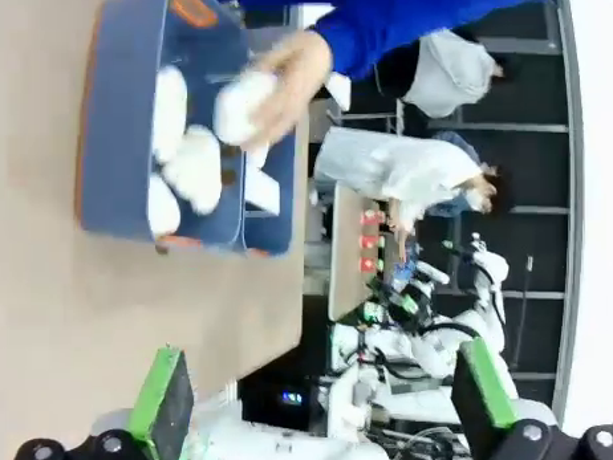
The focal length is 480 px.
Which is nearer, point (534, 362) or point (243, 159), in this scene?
point (243, 159)

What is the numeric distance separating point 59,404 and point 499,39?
17.519 ft

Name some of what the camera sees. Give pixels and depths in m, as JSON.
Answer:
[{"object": "tubs", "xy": [114, 154], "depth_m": 0.430}]

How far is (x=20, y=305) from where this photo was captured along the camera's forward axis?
1.213 feet

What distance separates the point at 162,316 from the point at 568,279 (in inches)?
166.44

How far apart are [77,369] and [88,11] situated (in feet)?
1.21

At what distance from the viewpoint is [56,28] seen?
1.292 feet

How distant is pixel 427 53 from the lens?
3205 mm

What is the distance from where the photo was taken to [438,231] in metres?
4.17

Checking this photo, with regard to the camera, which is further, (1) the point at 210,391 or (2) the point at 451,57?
(2) the point at 451,57

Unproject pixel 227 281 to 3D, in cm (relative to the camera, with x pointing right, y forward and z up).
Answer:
(-12.8, 76.2, -8.3)

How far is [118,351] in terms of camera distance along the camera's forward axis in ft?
1.64

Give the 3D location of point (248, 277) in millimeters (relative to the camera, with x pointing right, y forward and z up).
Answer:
(-103, 840, -84)

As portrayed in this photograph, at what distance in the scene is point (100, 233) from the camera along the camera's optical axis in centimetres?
45.0

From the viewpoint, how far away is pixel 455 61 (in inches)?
125.67

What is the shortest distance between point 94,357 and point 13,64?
301 millimetres

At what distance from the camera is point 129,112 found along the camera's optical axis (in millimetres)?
428
